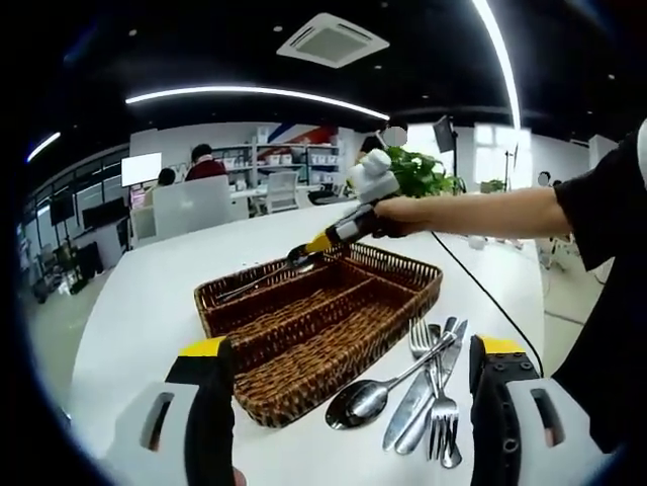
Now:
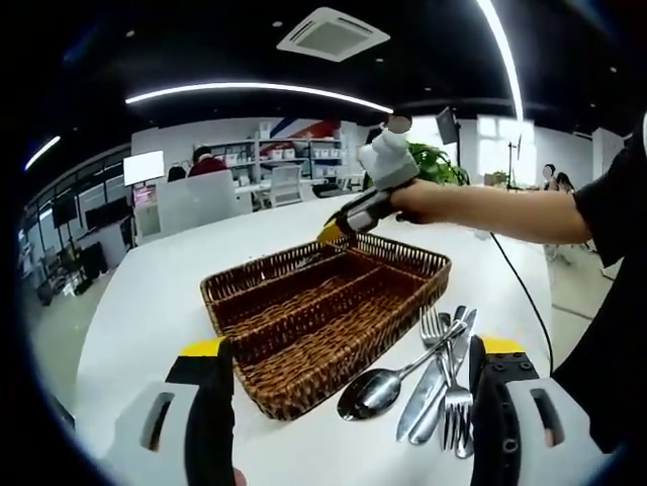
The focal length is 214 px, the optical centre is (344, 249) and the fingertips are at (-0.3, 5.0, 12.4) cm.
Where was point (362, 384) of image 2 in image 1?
[350, 394]
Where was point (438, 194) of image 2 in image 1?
[423, 206]
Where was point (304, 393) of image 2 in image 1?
[293, 402]
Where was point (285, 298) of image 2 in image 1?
[277, 307]
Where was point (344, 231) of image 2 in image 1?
[333, 241]
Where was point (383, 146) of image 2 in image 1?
[369, 162]
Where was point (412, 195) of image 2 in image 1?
[397, 208]
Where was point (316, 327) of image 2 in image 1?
[307, 337]
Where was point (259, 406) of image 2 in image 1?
[249, 413]
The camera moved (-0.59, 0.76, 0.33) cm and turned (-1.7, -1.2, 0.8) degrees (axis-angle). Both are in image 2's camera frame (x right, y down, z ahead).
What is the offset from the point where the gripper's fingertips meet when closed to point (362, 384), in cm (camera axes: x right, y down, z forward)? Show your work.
Match in image 1: (350, 394)
Lens distortion: too large to triangulate
Estimated depth ≈ 17.6 cm
Right of the camera ≈ 1.8 cm
Down from the camera ≈ 13.0 cm
Offset = (right, down, depth) - fingertips = (1.8, 13.0, 17.6) - (-0.3, 5.0, 12.4) = (2.1, 8.0, 5.2) cm
Would closing now pinch that exact spot? no
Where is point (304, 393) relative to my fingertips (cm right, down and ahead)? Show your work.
Match in image 1: (293, 402)
Lens distortion: too large to triangulate
Estimated depth ≈ 14.6 cm
Right of the camera ≈ -3.3 cm
Down from the camera ≈ 11.9 cm
Offset = (right, down, depth) - fingertips = (-3.3, 11.9, 14.6) - (-0.3, 5.0, 12.4) = (-3.0, 6.9, 2.2) cm
Would closing now pinch that exact spot? no
